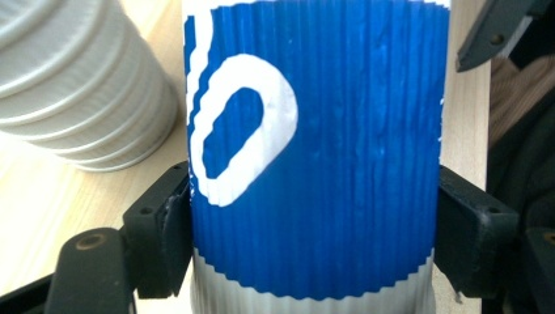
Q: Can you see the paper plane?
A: no
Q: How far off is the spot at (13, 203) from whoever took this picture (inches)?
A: I'd say 6 in.
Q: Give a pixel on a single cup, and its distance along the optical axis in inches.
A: (314, 149), 2 in
